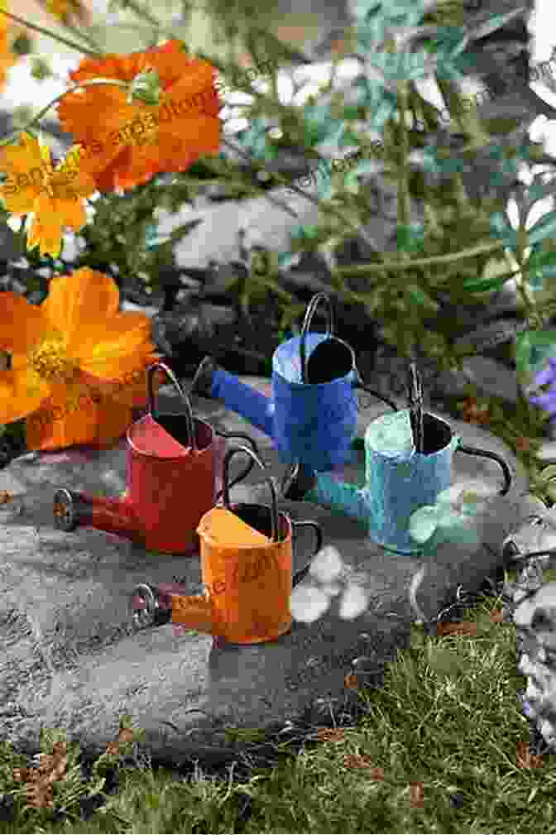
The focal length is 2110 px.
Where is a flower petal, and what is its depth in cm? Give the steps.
Location: (76, 422)
Endpoints: (26, 426), (131, 418)
Apparent size = sqrt((131 - 26)**2 + (426 - 418)**2) = 105 px
Real size ~ 3.8 cm
Distance = focal length * real size / apparent size = 2110 * 3.8 / 105 = 76.4 cm
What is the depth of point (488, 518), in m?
0.72
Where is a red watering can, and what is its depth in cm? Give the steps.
Location: (157, 481)
Endpoints: (108, 531), (208, 424)
Apparent size = sqrt((208 - 108)**2 + (531 - 424)**2) = 146 px
Real size ~ 4.9 cm
Distance = focal length * real size / apparent size = 2110 * 4.9 / 146 = 70.8 cm
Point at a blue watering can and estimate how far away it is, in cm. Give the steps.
Location: (304, 396)
Endpoints: (310, 299), (315, 472)
Apparent size = sqrt((315 - 310)**2 + (472 - 299)**2) = 173 px
Real size ~ 5.9 cm
Distance = focal length * real size / apparent size = 2110 * 5.9 / 173 = 72.0 cm
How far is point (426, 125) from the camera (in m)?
0.89
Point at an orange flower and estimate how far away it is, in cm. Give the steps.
Location: (145, 115)
Endpoints: (74, 135), (216, 92)
Apparent size = sqrt((216 - 74)**2 + (135 - 92)**2) = 148 px
Real size ~ 5.1 cm
Distance = focal length * real size / apparent size = 2110 * 5.1 / 148 = 72.7 cm
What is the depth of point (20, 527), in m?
0.72
